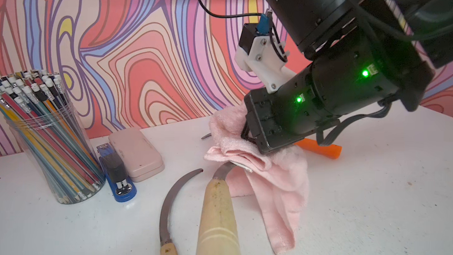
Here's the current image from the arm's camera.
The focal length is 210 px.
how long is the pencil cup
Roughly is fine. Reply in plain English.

About 14 cm.

